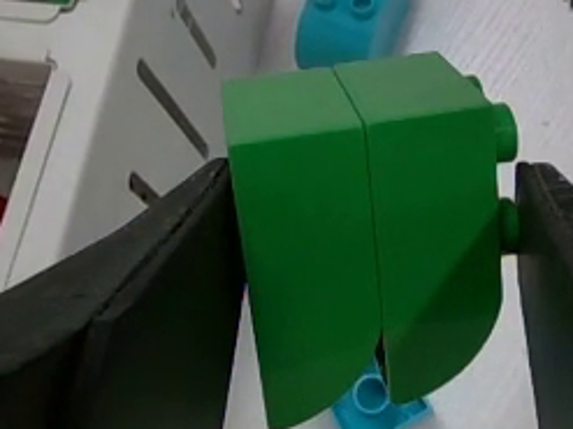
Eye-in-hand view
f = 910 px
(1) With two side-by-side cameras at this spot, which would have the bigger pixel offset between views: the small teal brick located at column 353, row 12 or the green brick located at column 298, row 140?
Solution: the green brick
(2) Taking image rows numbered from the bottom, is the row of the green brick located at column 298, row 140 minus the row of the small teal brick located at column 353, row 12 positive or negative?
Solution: negative
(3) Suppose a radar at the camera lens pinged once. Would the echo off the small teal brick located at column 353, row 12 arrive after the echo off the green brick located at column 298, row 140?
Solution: yes
